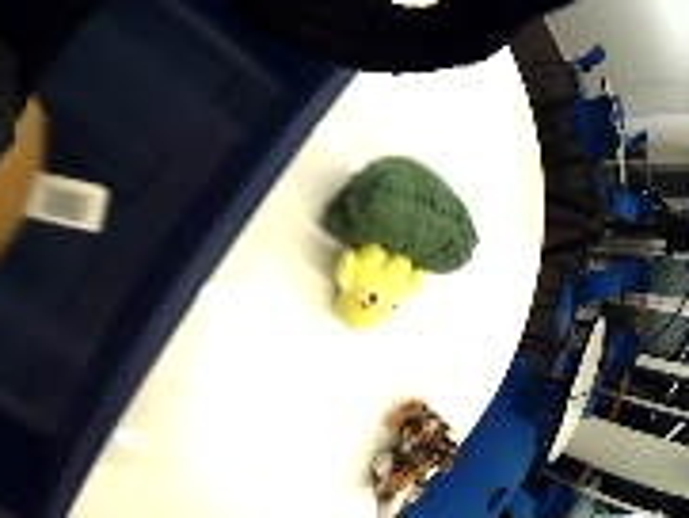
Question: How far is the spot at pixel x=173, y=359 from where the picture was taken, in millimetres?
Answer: 187

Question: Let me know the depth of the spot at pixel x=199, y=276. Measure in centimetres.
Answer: 12.3

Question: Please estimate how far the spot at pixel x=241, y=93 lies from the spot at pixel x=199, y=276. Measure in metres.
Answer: 0.162

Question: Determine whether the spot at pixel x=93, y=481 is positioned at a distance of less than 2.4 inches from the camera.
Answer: no

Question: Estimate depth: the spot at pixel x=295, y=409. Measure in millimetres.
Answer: 258

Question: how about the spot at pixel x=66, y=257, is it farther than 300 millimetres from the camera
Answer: no

